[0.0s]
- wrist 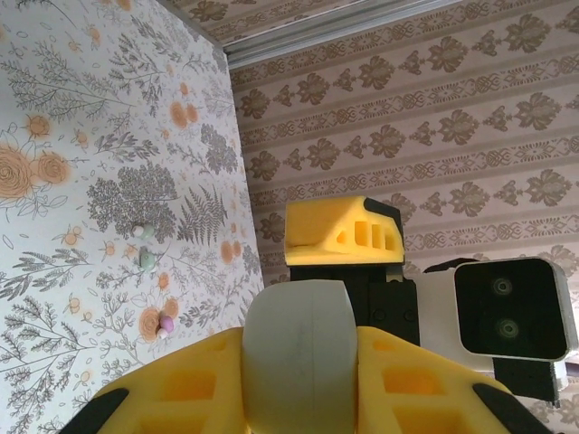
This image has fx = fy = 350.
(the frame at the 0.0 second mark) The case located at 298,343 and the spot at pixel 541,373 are 13 cm apart.
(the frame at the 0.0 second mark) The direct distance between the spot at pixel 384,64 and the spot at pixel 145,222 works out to 56 cm.
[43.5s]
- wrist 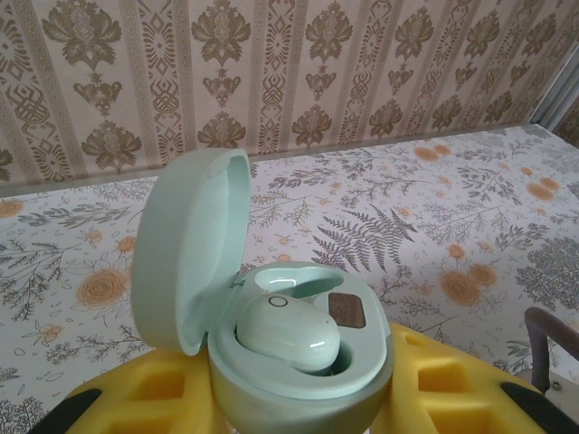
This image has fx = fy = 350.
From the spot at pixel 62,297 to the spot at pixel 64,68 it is 24 cm.
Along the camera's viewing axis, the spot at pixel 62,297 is 32 cm out.
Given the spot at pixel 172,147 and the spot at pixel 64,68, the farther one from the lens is the spot at pixel 172,147.
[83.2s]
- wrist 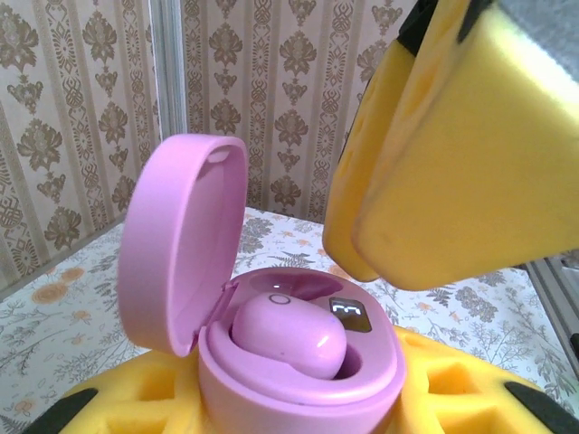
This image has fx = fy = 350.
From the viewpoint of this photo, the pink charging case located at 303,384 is 6 cm away.
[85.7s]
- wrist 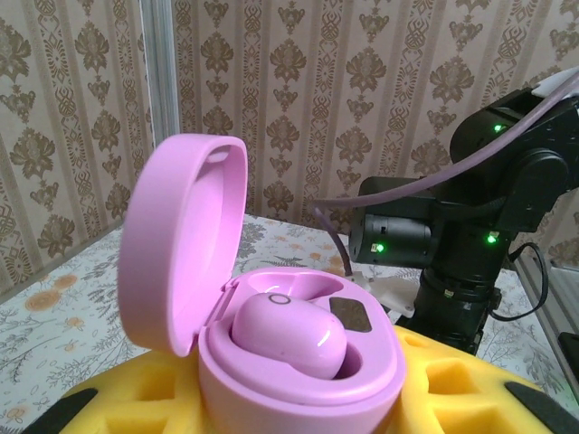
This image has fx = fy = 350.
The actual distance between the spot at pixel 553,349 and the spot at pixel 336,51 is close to 55 cm.
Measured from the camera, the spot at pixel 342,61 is 61 cm away.
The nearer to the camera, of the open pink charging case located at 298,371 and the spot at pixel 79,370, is the open pink charging case located at 298,371.
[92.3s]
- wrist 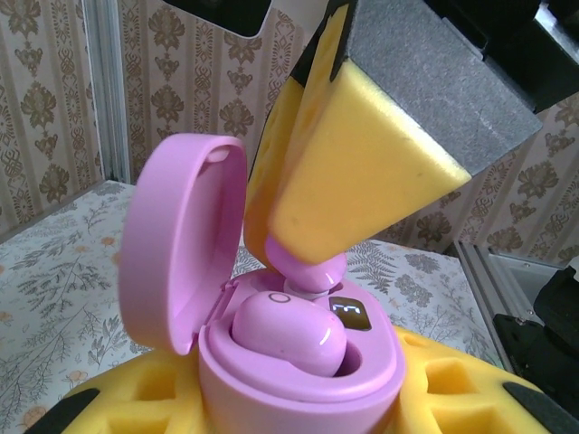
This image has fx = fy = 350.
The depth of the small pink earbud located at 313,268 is 8 cm.
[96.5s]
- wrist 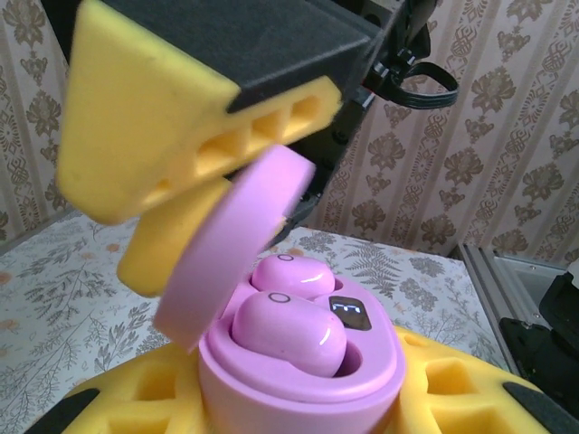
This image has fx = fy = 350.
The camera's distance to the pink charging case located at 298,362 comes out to 6 cm.
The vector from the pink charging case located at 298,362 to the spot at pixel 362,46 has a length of 6 cm.
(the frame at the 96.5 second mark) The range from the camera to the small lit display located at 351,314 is 8 cm.
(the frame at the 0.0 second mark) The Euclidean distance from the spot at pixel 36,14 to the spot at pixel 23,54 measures 5 cm.
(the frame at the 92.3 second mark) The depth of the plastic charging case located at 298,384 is 6 cm.
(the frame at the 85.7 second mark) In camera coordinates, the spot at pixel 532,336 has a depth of 48 cm.
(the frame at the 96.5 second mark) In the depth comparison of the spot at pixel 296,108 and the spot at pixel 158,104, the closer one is the spot at pixel 158,104.
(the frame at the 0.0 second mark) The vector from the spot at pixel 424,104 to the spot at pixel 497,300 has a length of 62 cm.
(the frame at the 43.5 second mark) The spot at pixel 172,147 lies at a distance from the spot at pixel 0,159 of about 19 cm.
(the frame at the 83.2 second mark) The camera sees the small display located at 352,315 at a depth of 9 cm.
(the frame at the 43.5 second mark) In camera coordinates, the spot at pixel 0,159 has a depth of 40 cm.
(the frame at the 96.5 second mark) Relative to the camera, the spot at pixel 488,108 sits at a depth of 58 cm.
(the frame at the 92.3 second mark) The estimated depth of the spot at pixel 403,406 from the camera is 6 cm.
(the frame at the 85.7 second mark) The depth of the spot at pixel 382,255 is 27 cm.
